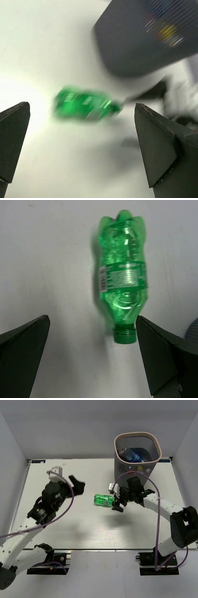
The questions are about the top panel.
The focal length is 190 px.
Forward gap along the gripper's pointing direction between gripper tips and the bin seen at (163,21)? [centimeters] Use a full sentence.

Along the tool axis, the bin seen at (163,21) sits beyond the tool tip by 22.9 centimeters.

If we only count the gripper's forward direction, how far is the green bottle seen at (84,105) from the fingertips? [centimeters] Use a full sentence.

The approach-axis offset between the TCP and the green bottle seen at (84,105) is 14.3 centimeters.

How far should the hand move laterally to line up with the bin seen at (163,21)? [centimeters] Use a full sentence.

In the left-right direction, the bin seen at (163,21) is displaced from the claw by 14.3 centimeters to the right.

